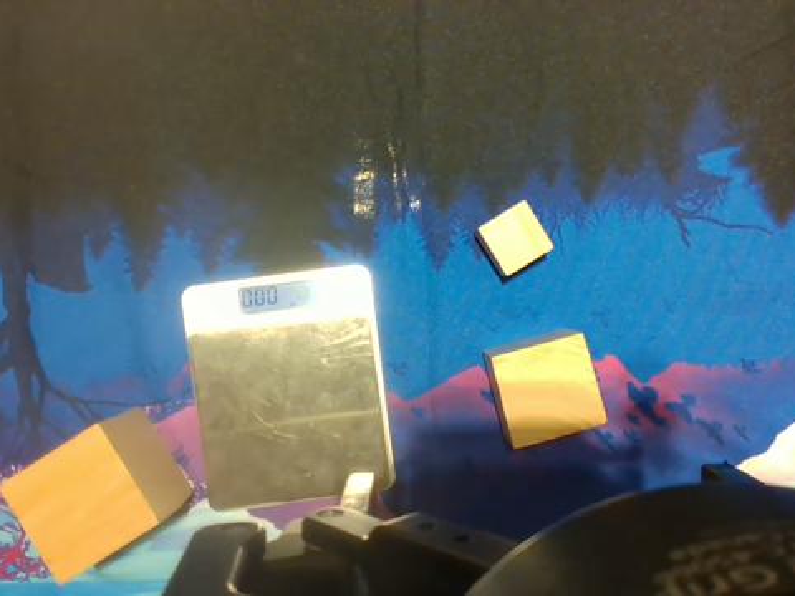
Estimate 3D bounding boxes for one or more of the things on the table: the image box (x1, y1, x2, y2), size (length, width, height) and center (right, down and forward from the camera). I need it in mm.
- wooden block: [0, 407, 192, 583]; [65, 58, 58]; [-154, 100, 401] mm
- silver digital scale: [182, 265, 394, 510]; [124, 104, 15]; [-60, 49, 420] mm

